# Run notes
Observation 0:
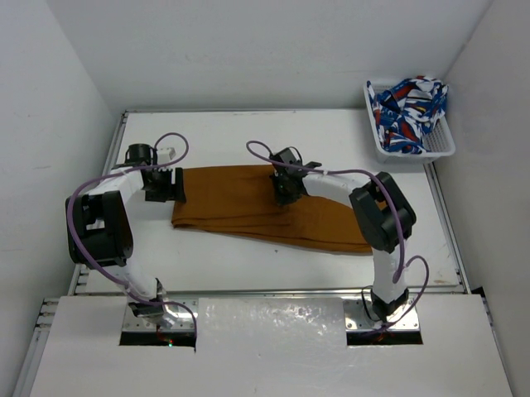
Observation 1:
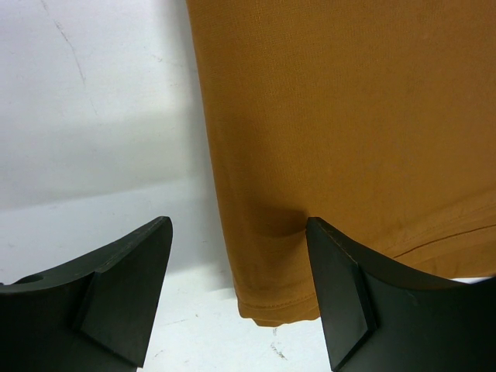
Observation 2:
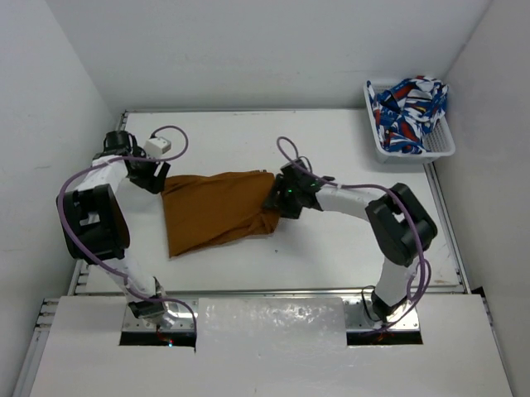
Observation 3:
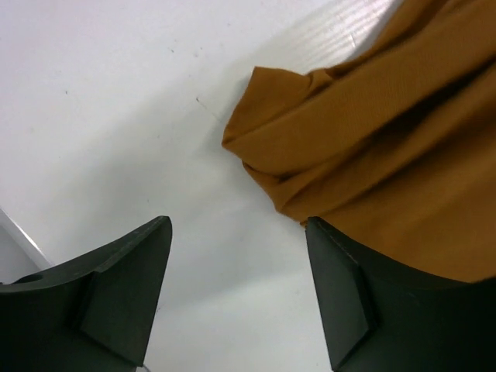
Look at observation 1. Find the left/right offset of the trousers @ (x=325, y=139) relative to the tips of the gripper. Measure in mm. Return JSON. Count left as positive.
{"left_mm": -45}
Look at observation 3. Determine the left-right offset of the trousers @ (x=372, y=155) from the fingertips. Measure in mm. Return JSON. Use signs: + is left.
{"left_mm": -81}
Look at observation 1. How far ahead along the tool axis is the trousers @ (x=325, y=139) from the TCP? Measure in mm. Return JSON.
{"answer_mm": 36}
